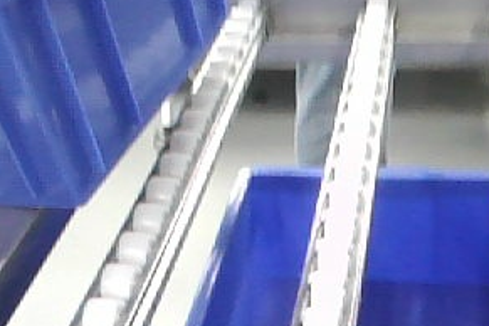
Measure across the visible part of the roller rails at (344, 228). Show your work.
True size ≈ 4.3 cm
Endpoints: (313, 222), (369, 233)
Size in the image = sqrt((369 - 313)^2 + (233 - 222)^2) = 57 px
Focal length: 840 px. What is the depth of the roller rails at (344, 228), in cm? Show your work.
Distance from the camera = focal length * true size / size in the image = 840 * 4.3 / 57 = 63.4 cm
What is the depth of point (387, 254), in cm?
106.7
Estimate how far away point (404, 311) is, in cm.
105.1
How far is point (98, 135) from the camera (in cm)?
60.6
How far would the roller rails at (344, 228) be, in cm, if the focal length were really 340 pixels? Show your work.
Distance from the camera = focal length * true size / size in the image = 340 * 4.3 / 57 = 25.6 cm
